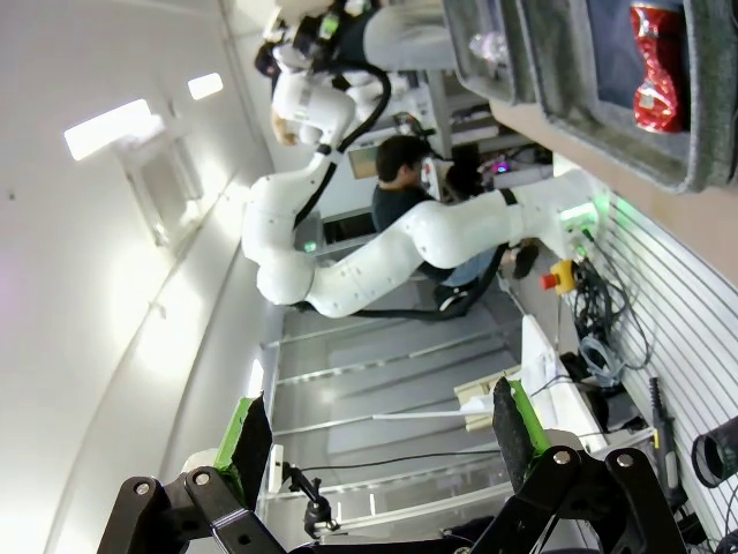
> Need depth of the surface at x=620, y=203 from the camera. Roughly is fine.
0.69 m
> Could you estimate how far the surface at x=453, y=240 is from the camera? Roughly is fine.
0.80 m
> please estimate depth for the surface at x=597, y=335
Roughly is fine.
0.87 m
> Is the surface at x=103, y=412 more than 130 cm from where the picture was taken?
yes
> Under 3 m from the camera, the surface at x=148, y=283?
yes
